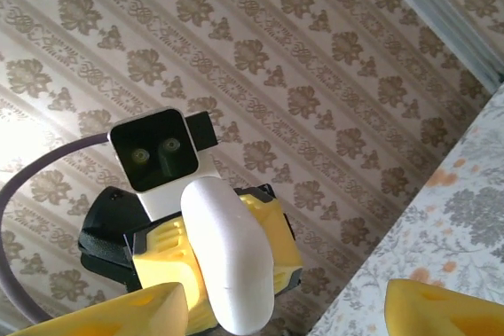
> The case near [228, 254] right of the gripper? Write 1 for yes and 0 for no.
0
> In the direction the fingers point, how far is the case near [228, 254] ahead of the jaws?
1.4 cm
